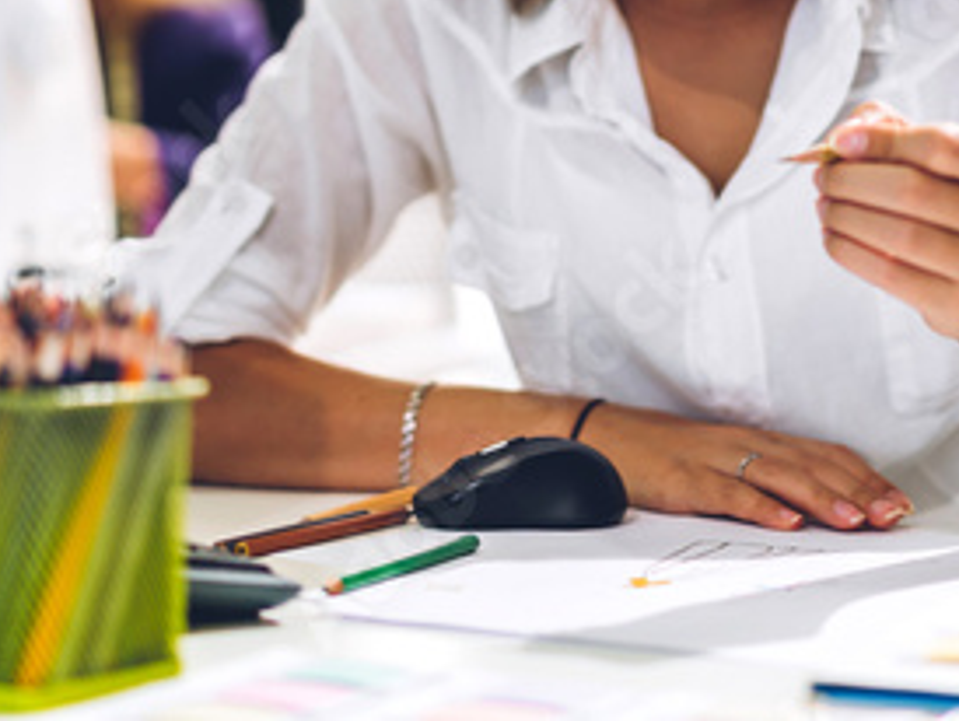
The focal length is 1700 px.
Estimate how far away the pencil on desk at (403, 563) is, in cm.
71.5
